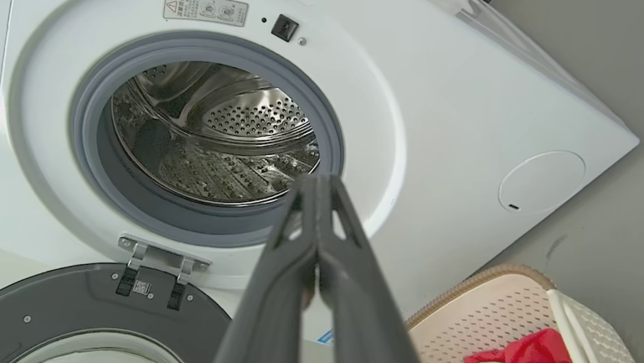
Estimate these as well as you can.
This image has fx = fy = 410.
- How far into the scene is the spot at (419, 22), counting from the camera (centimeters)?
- about 40.5 centimeters
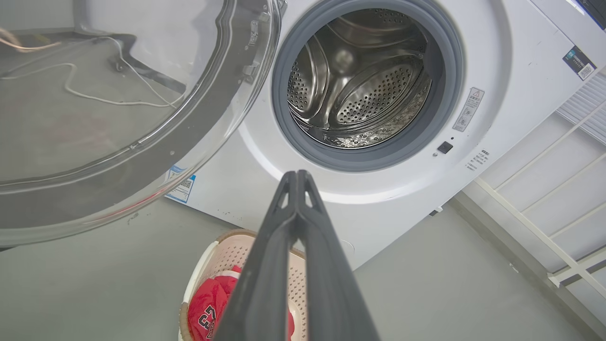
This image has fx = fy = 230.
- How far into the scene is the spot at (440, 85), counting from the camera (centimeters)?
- about 42.8 centimeters
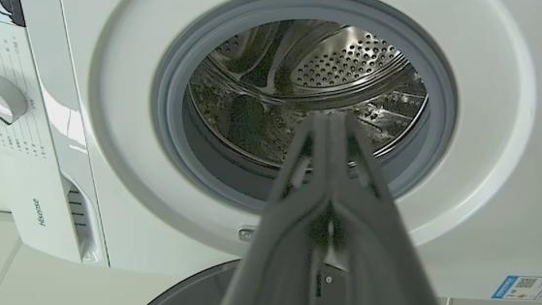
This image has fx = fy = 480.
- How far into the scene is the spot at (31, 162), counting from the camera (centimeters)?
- about 61.6 centimeters
